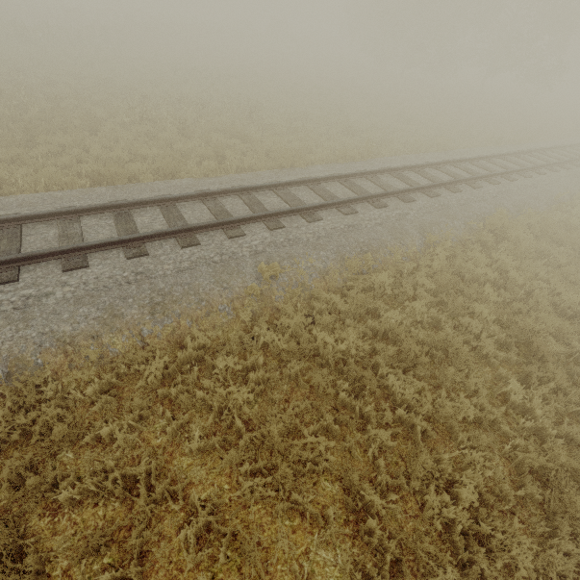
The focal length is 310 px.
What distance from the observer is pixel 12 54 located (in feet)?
66.1

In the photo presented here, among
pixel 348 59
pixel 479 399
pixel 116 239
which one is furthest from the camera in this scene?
pixel 348 59

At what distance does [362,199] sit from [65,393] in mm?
8428

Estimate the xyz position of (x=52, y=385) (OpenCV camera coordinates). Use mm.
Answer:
(-3459, 1388, 4468)

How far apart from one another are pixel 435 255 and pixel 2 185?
12.0 m

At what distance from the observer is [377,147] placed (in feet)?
47.1

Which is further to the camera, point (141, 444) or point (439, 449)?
point (439, 449)

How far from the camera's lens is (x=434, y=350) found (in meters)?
5.94

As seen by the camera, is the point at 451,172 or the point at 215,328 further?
the point at 451,172

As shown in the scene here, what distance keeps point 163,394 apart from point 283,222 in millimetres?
4984

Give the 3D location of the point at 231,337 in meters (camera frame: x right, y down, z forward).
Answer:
(-1.00, 0.81, 5.25)

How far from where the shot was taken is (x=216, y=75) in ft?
73.7

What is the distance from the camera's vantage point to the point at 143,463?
3.90m

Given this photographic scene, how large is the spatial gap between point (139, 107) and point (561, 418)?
716 inches

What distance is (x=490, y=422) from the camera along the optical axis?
5.16m

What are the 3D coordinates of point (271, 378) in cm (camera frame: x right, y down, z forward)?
(-31, 148, 512)

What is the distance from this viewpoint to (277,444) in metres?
3.97

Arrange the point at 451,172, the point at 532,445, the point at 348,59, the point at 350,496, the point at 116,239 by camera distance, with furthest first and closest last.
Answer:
1. the point at 348,59
2. the point at 451,172
3. the point at 116,239
4. the point at 532,445
5. the point at 350,496

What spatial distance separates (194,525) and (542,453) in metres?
4.94

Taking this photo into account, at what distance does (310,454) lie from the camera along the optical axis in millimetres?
4280

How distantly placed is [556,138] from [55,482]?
30.2 m

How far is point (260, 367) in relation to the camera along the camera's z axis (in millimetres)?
5296

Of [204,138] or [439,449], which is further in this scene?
[204,138]
